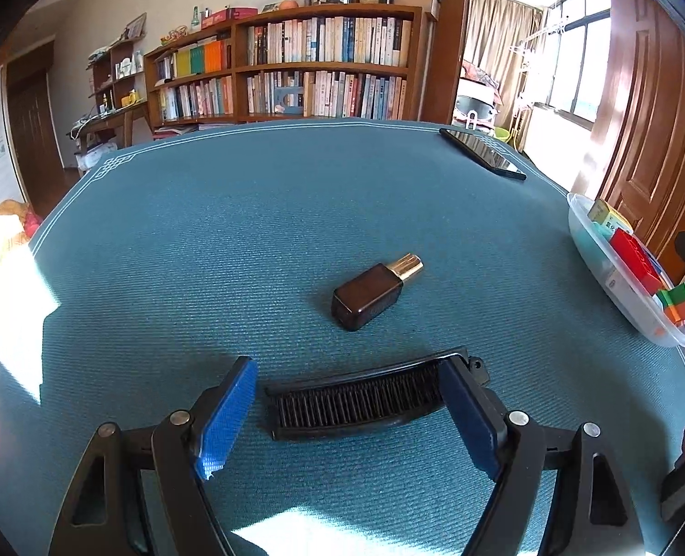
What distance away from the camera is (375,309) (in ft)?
0.470

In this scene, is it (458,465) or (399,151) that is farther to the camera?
(399,151)

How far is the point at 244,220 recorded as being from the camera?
20.6 centimetres

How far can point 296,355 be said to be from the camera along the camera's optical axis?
13.2 centimetres

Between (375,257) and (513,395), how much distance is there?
12.0 centimetres

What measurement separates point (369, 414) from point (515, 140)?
4656mm

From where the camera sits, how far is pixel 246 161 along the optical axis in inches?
11.27

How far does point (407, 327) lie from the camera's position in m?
0.148

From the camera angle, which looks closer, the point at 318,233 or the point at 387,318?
the point at 387,318

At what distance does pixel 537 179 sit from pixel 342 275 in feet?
1.254

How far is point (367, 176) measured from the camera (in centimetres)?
26.8

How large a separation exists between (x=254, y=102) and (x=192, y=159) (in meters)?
1.077

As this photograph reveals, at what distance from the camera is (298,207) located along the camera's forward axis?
22.0 cm

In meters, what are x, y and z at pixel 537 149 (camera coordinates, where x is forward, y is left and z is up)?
(2.813, -2.579, 1.746)

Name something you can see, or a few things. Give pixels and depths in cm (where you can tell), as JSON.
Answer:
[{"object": "blue table mat", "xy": [214, 255], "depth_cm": 17.7}, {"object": "gold cap", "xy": [407, 267], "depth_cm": 15.8}, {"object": "black phone", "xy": [482, 154], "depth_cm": 34.5}, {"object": "black curved comb", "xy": [356, 402], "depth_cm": 11.1}, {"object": "bowl", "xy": [626, 296]}]

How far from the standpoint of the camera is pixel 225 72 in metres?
0.977

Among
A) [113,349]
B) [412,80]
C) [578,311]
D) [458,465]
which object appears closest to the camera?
[458,465]

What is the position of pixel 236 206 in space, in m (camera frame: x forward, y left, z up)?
(0.221, 0.089, 0.060)
